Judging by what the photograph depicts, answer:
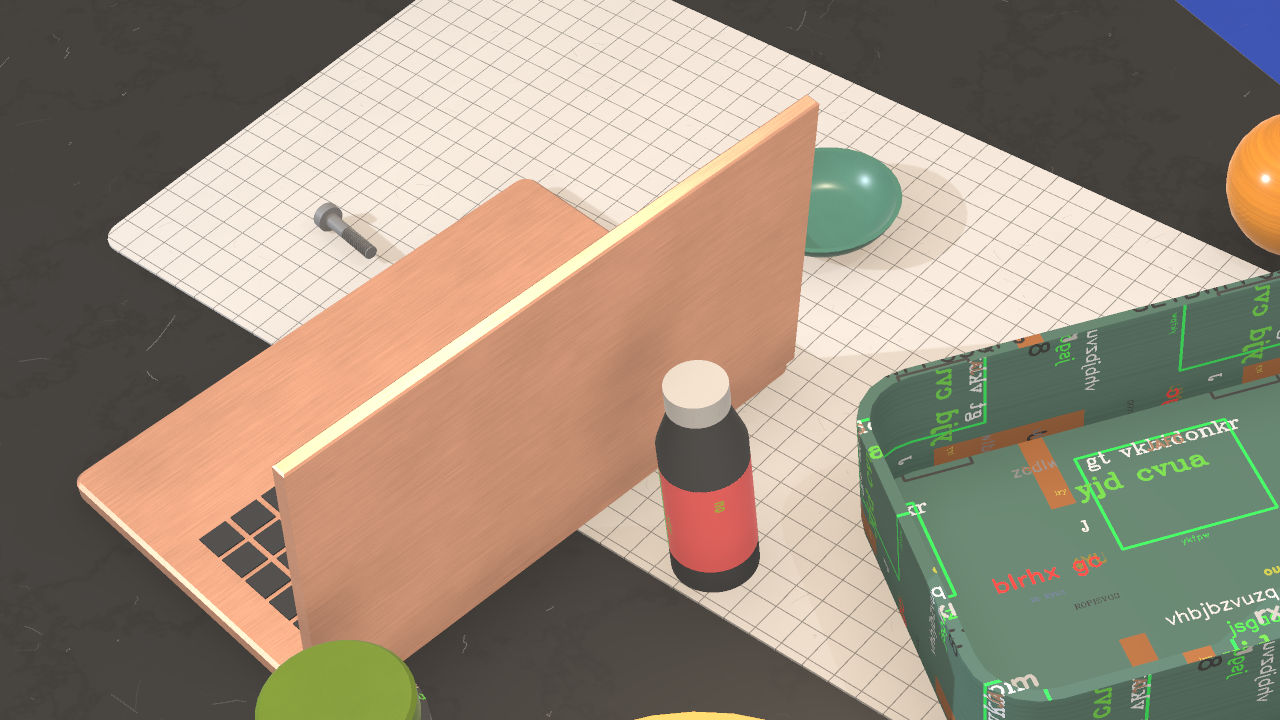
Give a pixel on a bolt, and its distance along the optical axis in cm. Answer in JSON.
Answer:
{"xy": [334, 222], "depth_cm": 141.3}

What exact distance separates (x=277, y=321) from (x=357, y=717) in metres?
0.359

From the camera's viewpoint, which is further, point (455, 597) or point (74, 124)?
point (74, 124)

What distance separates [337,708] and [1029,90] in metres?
0.593

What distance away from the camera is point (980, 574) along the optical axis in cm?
120.9

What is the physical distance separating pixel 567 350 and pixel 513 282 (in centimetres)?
23.4

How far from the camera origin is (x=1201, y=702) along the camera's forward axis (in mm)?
1103

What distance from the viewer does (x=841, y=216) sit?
1388 millimetres

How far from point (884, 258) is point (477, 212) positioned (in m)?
0.223

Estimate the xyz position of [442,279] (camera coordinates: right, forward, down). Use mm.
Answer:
(-105, 1372, -43)

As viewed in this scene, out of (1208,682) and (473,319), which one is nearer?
(1208,682)

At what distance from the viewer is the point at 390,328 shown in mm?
1349

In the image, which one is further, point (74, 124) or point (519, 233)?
point (74, 124)

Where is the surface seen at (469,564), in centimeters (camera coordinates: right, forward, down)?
(-7.9, 119.5, 9.5)

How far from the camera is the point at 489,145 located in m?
1.463

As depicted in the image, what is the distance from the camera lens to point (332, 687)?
108.3cm

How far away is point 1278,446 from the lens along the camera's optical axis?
4.092 feet

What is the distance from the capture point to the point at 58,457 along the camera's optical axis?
132.5 centimetres
